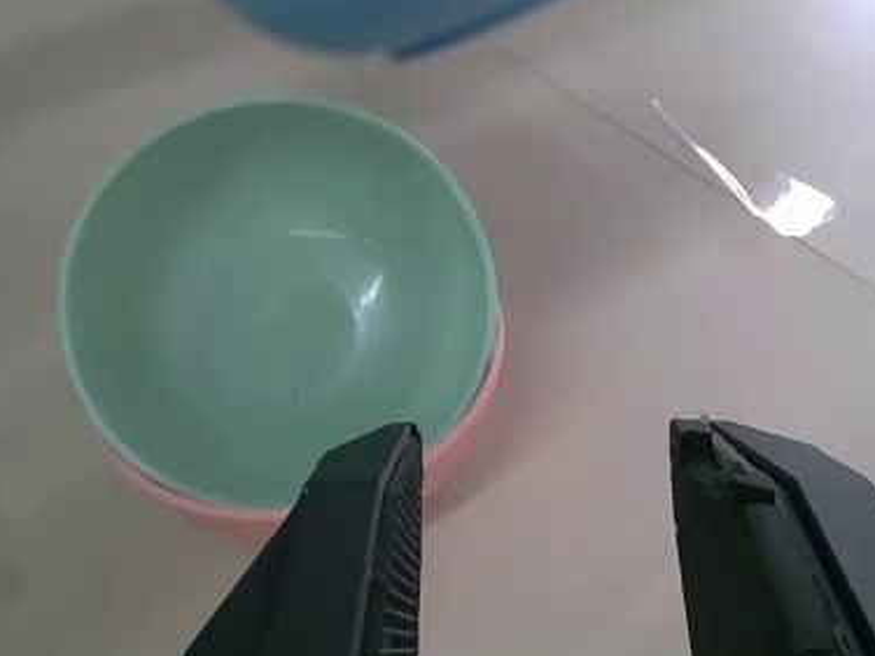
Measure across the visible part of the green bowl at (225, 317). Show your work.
Real size ~ 12.3 cm
Edge pixels: (73, 380), (475, 215)
Size in pixels = sqrt((475 - 73)**2 + (380 - 215)**2) = 435 px
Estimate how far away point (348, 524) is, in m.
0.073
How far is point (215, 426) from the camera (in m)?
0.282
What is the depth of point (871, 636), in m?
0.061
